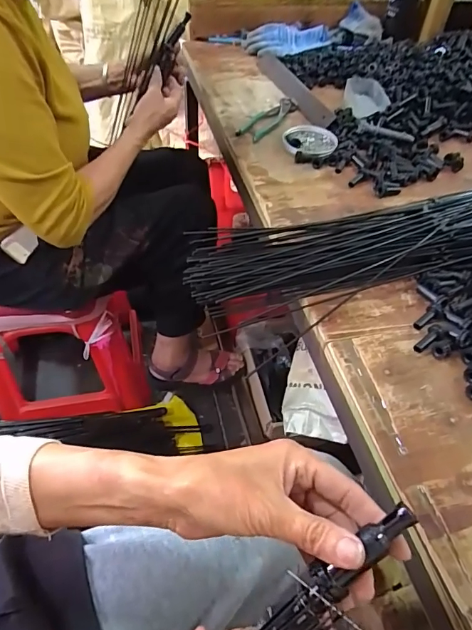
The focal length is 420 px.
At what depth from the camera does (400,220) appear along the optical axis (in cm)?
54.4

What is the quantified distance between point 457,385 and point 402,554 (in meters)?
0.243

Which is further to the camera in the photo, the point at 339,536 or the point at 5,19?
the point at 5,19

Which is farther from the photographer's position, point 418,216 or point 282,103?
point 282,103

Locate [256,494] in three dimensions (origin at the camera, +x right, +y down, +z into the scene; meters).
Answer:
(0.012, 0.108, 0.247)

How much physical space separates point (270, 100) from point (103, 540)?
78.1cm

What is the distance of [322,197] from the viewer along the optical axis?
63.6cm

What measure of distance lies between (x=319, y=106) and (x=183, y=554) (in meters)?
0.754

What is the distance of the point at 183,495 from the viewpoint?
0.248 m

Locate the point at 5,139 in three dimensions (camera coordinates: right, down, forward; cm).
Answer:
(-29.3, -22.0, 54.8)

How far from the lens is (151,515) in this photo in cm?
26.3

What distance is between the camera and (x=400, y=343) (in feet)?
1.522

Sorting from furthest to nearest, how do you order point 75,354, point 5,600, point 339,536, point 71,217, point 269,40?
1. point 75,354
2. point 269,40
3. point 71,217
4. point 5,600
5. point 339,536

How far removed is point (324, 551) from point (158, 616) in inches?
8.66

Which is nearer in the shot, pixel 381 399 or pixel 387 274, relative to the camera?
pixel 381 399

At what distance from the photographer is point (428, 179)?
67.9 centimetres

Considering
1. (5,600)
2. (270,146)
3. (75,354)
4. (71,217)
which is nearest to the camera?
(5,600)

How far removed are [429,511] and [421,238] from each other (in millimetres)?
318

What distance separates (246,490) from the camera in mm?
247

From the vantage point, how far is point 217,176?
109.5 centimetres

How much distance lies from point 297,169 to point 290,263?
25.1 centimetres

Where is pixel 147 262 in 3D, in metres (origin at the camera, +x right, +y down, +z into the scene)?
(-0.173, -0.099, 0.835)

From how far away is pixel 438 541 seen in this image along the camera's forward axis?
0.329 meters
